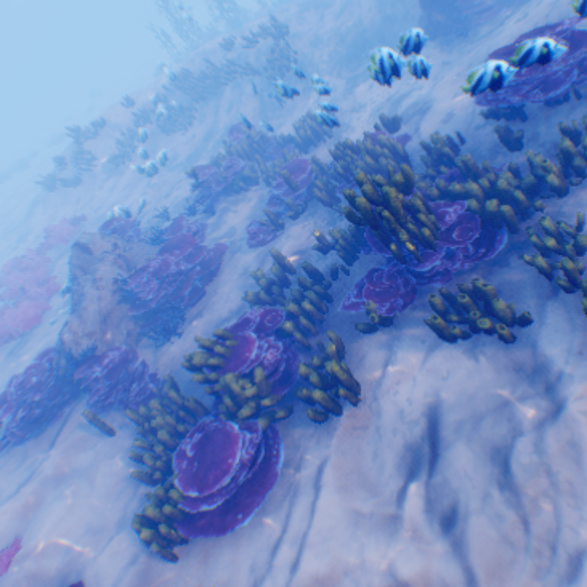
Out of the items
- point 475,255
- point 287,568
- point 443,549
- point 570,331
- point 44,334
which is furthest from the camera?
point 44,334

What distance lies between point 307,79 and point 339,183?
820 cm

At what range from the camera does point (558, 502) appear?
16.4 ft

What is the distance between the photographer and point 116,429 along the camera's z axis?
32.9ft

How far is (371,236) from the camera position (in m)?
7.96

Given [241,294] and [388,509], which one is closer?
[388,509]

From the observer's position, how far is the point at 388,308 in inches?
282

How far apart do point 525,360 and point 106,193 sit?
19.5 metres

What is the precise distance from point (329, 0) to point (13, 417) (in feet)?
55.9

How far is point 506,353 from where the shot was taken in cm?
617

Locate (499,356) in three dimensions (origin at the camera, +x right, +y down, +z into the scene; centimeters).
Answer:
(256, 76, 620)

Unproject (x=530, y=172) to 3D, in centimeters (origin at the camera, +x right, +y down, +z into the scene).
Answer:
(337, -173, 685)

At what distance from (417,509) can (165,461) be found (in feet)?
13.8

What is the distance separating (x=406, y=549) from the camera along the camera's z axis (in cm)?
565

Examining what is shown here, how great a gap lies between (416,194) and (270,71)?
45.5 ft

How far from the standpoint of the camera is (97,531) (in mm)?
8498

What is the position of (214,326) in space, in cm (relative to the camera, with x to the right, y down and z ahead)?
(-152, 60, 1053)

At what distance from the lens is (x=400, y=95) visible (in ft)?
42.9

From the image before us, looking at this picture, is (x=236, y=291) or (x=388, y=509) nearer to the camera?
(x=388, y=509)

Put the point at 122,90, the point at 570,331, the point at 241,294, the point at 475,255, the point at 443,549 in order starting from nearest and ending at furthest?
1. the point at 443,549
2. the point at 570,331
3. the point at 475,255
4. the point at 241,294
5. the point at 122,90

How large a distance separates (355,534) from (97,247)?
30.9 ft

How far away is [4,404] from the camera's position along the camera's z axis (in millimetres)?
11055

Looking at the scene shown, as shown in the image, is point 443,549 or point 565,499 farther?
point 443,549
